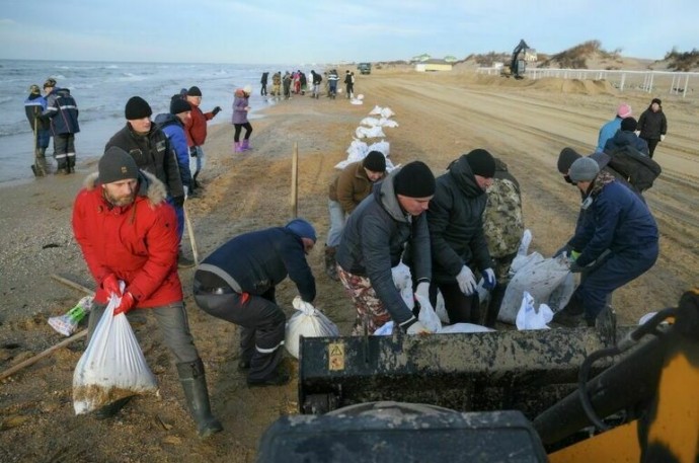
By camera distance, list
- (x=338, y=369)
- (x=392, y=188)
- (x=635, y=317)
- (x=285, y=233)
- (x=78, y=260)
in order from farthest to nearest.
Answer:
(x=78, y=260), (x=635, y=317), (x=285, y=233), (x=392, y=188), (x=338, y=369)

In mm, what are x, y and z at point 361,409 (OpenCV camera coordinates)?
(40, 613, 1768)

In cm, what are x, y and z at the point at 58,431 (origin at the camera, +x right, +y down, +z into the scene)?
(-192, 131, 339)

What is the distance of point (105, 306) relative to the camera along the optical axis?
3.34 m

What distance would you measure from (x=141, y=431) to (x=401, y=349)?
6.74ft

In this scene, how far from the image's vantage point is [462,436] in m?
1.28

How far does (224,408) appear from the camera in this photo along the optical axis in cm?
371

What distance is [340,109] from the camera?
25438 millimetres

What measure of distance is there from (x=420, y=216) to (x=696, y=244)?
5150 mm

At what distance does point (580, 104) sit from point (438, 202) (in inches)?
858

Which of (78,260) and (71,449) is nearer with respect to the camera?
(71,449)

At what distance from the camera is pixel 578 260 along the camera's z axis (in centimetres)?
436

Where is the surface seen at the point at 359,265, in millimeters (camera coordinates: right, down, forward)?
(66, 237, 3543)

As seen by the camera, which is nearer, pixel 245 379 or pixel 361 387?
pixel 361 387

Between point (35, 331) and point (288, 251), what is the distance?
270 cm

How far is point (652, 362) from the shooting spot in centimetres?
133

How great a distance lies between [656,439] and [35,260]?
689cm

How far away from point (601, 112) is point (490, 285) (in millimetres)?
18676

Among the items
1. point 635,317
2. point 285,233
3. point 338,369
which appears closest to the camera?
point 338,369

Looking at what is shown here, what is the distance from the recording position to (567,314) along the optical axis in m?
4.51

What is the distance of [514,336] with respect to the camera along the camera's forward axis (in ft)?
8.07

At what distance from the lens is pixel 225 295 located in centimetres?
344
